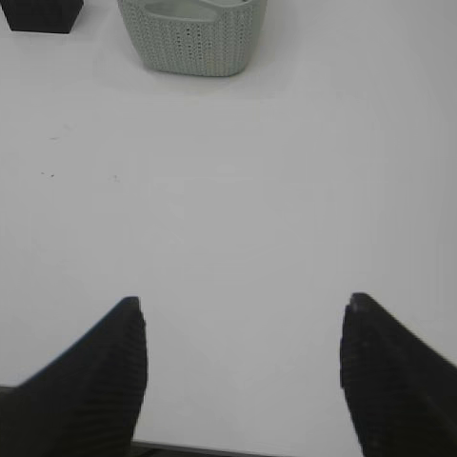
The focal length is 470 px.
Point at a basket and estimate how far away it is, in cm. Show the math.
Position in the image: (192, 38)
Endpoints: (130, 38), (258, 38)
Span in the image = 258 − 130 = 128 px
Physical span ≈ 13.4 cm
Distance from the camera = focal length × physical span ÷ span in the image = 470 × 13.4 ÷ 128 = 49.2 cm
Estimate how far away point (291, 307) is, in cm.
36.0
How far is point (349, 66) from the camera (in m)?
0.541
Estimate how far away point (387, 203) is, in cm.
42.2
